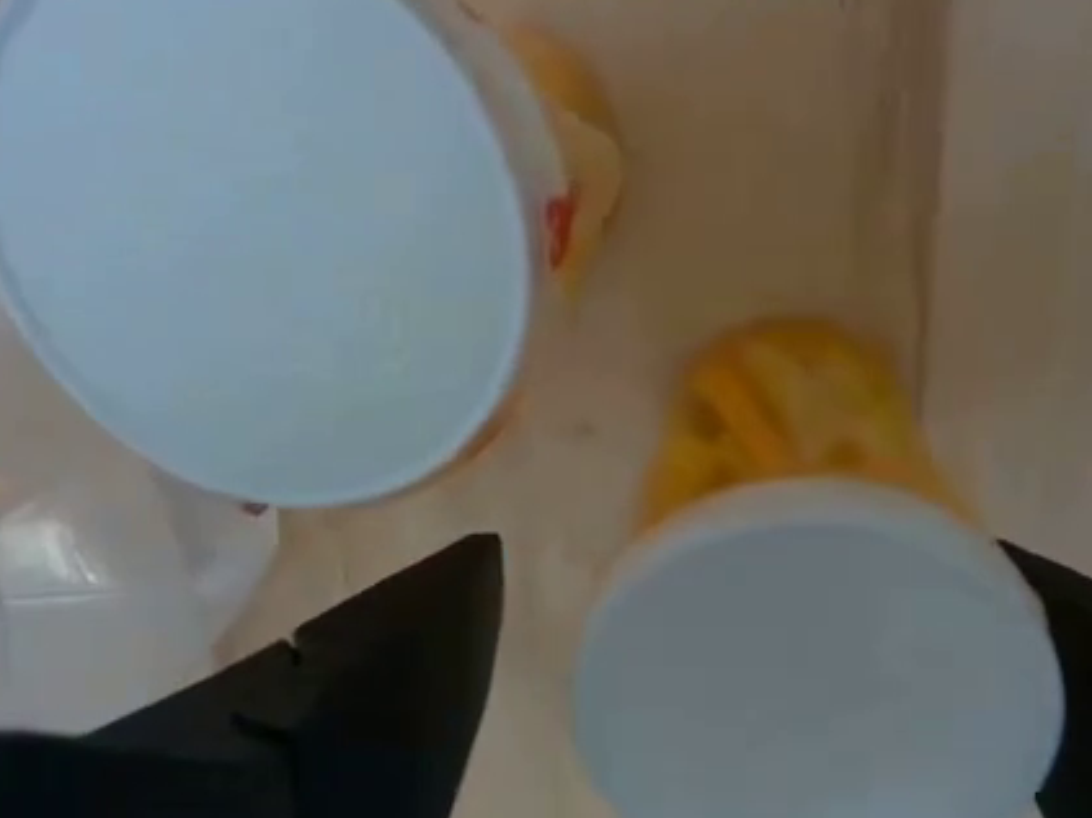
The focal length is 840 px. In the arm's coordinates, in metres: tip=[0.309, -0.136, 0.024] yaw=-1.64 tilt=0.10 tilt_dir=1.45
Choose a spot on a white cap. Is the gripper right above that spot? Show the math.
White cap: at (822, 698)
Spot straight below the gripper: (747, 585)
Error right in the image: about 0.007 m
Error up in the image: about 0.008 m, after correcting for the viewing angle (in raw pixels, the point is below the landing spot)
Image right, in the arm's axes = (cos(yaw), sin(yaw)) = (cos(-1.64), sin(-1.64)) = (-0.069, -0.998)
Image up, in the arm's axes = (-sin(yaw), cos(yaw)) = (0.998, -0.069)
Move = error right * image right + error up * image up = 0.007 * (-0.069, -0.998) + 0.008 * (0.998, -0.069) = (0.008, -0.008) m
New position = tip + move = (0.309, -0.136) + (0.008, -0.008) = (0.317, -0.144) m
Distance to move = sqrt(0.008^2 + (-0.008)^2) = 0.011 m
Lined up (within 0.02 m)? 0.011 < 0.02, so yes
